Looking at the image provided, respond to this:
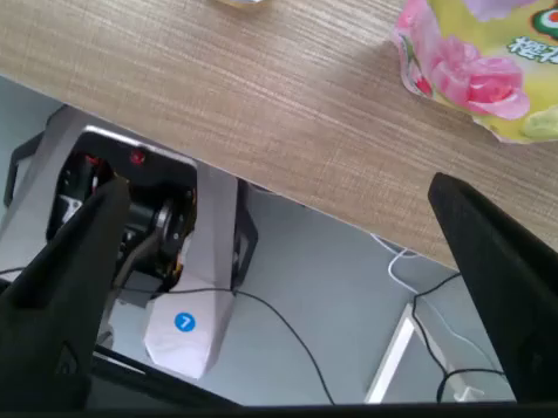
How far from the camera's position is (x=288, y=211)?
1031 mm

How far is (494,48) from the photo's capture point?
0.18m

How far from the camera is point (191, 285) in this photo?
797mm

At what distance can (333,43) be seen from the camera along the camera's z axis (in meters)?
0.28

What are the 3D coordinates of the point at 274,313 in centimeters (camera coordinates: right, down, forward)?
(-1.3, 29.1, 107.4)

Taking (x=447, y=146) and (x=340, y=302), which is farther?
(x=340, y=302)

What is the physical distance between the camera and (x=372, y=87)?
0.28 meters

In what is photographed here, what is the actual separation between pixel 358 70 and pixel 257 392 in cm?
100.9

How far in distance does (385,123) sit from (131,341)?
3.334 ft

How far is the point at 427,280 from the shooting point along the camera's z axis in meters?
1.04

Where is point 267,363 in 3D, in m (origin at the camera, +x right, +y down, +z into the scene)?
(-0.032, 0.430, 1.065)

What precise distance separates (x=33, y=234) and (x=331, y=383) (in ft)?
2.72

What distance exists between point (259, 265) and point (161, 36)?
2.712 feet

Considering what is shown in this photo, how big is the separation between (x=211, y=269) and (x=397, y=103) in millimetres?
594

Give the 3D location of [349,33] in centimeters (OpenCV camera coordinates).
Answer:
(5.0, -12.4, 27.4)

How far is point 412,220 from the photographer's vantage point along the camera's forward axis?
0.971 feet

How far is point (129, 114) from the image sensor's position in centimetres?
28.6

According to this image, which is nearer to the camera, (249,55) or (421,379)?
(249,55)

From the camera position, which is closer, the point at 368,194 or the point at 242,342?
the point at 368,194

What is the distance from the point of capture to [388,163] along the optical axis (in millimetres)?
290

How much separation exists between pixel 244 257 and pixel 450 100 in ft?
2.11
